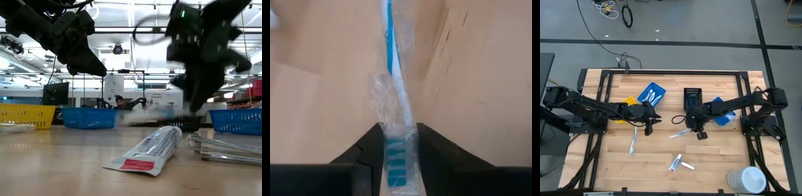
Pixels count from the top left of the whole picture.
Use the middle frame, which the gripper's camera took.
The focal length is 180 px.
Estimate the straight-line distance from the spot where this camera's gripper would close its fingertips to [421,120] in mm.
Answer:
44

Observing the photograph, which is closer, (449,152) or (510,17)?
(449,152)

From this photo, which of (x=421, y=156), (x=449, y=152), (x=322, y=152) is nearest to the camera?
(x=449, y=152)

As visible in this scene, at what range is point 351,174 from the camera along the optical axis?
3.5 cm

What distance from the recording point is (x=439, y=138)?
84 millimetres

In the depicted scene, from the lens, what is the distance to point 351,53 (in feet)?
0.508

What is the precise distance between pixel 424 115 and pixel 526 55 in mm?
99

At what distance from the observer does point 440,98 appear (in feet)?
0.501

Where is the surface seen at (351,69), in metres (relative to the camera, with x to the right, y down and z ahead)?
(-0.044, -0.025, 0.154)

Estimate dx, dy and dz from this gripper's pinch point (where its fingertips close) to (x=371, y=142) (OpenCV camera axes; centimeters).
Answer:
(-1.4, 0.0, -3.5)

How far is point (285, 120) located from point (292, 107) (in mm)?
13

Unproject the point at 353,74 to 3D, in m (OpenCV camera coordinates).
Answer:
(-0.042, -0.020, 0.153)

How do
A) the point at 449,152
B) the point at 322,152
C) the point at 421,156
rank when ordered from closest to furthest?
the point at 449,152
the point at 421,156
the point at 322,152

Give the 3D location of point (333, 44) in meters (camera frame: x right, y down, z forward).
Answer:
(-0.061, -0.048, 0.155)

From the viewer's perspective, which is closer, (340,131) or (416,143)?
(416,143)

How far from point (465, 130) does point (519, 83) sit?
0.060 m

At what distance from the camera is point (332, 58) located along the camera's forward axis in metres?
0.154

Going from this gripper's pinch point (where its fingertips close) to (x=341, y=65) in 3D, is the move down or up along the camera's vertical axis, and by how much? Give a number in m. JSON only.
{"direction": "up", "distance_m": 0.048}

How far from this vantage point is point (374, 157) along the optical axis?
0.064m

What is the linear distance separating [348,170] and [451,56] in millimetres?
143

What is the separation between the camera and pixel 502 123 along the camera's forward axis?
0.499ft

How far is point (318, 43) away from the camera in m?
0.155

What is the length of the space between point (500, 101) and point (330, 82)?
0.145m

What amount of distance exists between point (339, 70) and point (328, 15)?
0.170 ft

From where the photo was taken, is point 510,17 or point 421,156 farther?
point 510,17

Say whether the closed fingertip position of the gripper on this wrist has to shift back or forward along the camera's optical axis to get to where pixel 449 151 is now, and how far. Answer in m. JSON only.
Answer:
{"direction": "back", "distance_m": 0.039}

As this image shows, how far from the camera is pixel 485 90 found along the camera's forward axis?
154 mm
